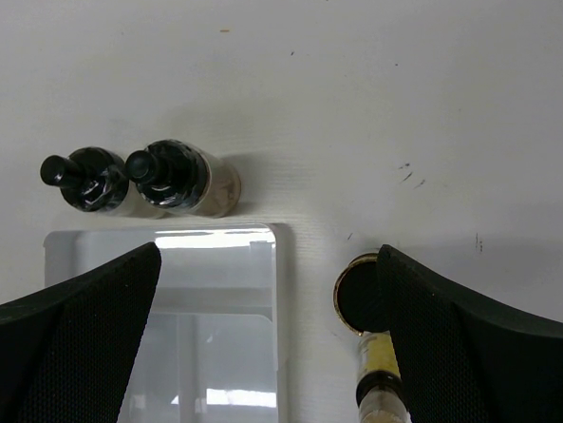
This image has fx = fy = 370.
the black-capped yellow bottle located at x=378, y=356 range from camera	0.29 meters
depth reading for the point at x=412, y=52	0.37 meters
foreground pick, the point at x=170, y=179 vs the point at x=491, y=300	the point at x=491, y=300
the black-capped yellow bottle located at x=378, y=356 distance from the point at x=472, y=307	0.23 meters
camera depth of the point at x=22, y=140	0.48 meters
